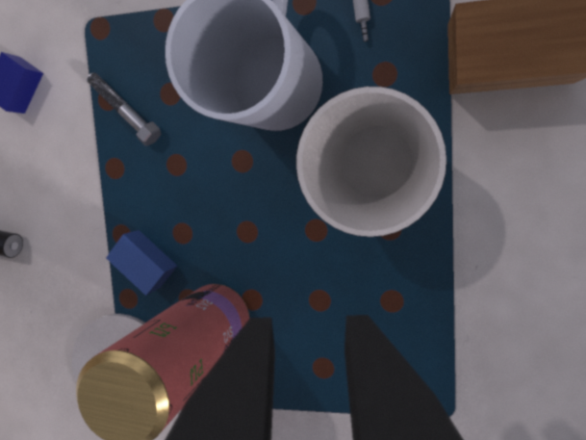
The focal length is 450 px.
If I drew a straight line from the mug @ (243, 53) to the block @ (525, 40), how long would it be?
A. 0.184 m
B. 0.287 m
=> A.
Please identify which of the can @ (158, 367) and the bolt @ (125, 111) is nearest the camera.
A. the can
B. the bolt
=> A.
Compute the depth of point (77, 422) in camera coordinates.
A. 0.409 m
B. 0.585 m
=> A.
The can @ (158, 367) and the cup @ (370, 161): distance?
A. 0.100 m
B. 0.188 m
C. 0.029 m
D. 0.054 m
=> B.
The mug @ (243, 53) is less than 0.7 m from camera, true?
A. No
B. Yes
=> B.
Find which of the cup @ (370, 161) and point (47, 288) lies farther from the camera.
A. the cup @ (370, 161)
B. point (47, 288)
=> B.
